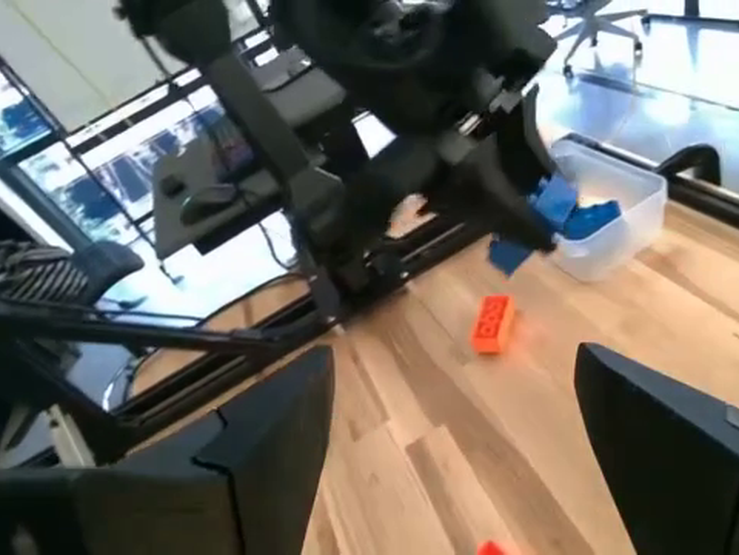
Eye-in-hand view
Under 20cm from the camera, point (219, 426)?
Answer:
Yes.
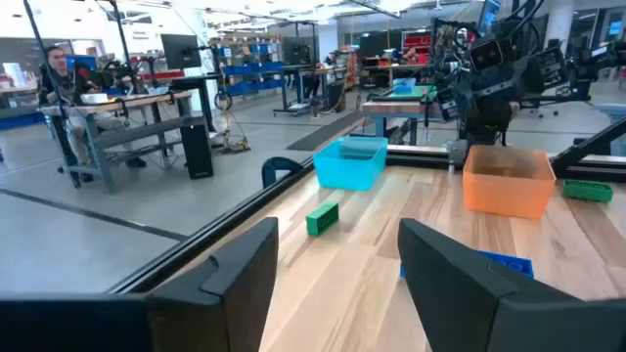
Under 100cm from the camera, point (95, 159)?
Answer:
No.
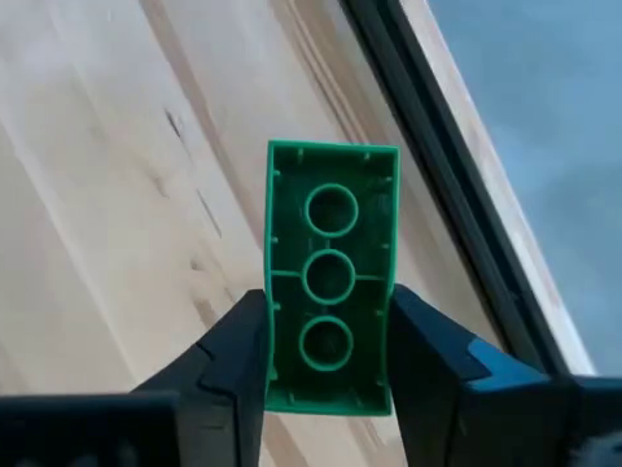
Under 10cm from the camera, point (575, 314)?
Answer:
No.
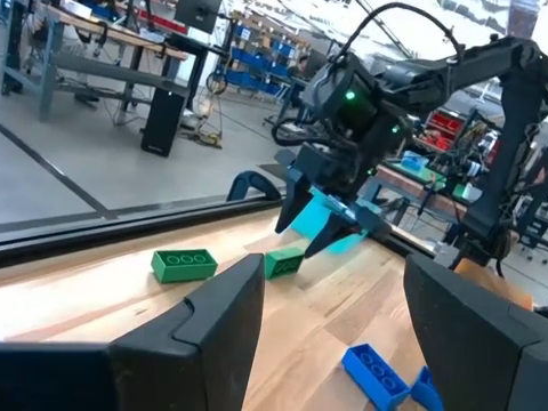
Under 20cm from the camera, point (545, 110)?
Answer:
No.
